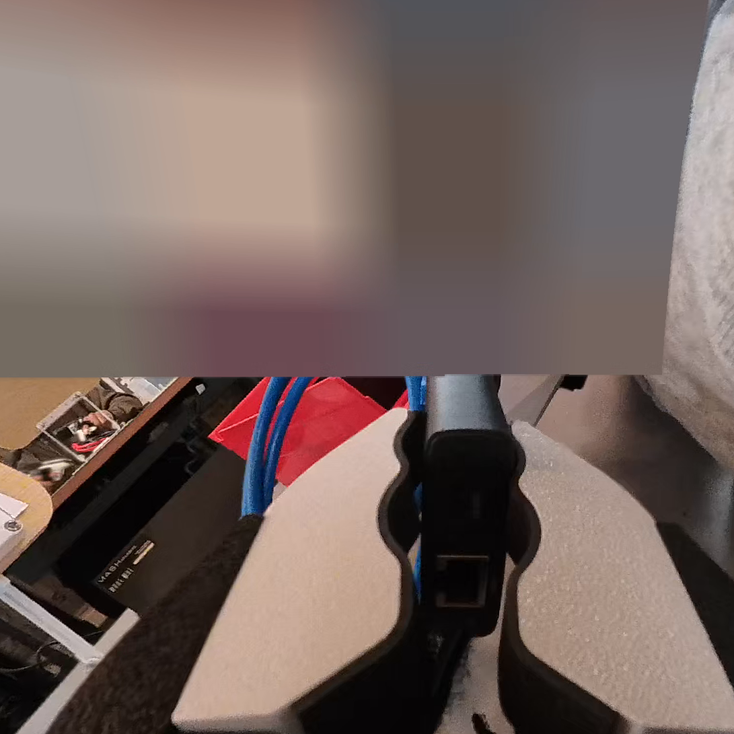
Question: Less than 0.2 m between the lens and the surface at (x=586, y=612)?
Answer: Yes

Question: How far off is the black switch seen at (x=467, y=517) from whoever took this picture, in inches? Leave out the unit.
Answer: 4.1

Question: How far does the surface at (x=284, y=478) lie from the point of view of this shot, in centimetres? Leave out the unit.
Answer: 56.3

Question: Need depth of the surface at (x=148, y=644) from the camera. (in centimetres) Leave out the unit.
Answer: 7.2

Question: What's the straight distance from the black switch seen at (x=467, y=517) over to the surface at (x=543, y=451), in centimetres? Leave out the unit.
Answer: 2.1

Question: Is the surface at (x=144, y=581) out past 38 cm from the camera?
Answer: Yes

